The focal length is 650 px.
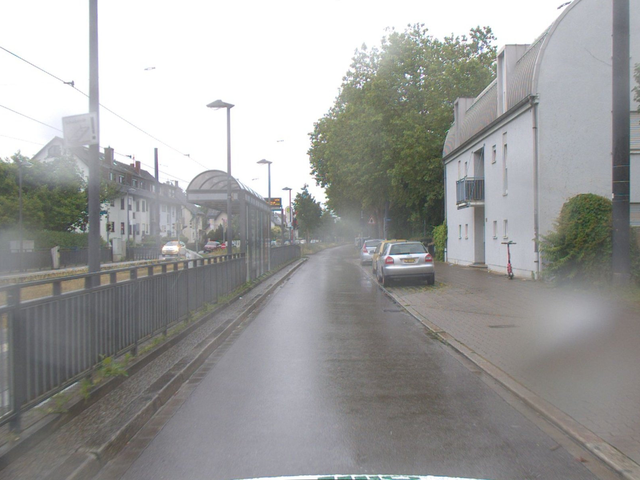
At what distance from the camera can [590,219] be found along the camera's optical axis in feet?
53.6

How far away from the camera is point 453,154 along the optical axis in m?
34.5

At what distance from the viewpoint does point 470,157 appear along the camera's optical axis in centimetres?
3092

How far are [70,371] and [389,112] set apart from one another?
4180cm

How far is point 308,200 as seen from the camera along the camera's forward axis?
73.5 meters

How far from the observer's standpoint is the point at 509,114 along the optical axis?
76.9ft

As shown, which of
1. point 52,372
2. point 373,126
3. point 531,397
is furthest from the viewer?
point 373,126

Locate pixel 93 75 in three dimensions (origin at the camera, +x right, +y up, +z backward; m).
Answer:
(-2.24, 1.55, -6.41)

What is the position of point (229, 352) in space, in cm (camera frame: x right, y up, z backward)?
(-124, -146, -886)

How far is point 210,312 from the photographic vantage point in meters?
11.7

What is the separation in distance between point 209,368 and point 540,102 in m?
16.2

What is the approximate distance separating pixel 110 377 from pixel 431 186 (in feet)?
123

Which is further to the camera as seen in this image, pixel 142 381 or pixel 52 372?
pixel 142 381

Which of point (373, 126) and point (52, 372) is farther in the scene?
point (373, 126)

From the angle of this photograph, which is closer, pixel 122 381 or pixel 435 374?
pixel 122 381

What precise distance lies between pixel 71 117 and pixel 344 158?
3889 cm

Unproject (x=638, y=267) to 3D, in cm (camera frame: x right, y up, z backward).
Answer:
(820, -68, -1645)

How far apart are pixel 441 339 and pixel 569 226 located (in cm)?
826

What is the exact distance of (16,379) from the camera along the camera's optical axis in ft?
14.3

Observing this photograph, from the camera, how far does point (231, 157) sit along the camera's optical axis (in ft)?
52.8

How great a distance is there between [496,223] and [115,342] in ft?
72.4

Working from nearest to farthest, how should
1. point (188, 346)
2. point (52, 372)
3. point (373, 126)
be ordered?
point (52, 372)
point (188, 346)
point (373, 126)

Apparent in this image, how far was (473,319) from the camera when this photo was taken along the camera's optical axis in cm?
1234
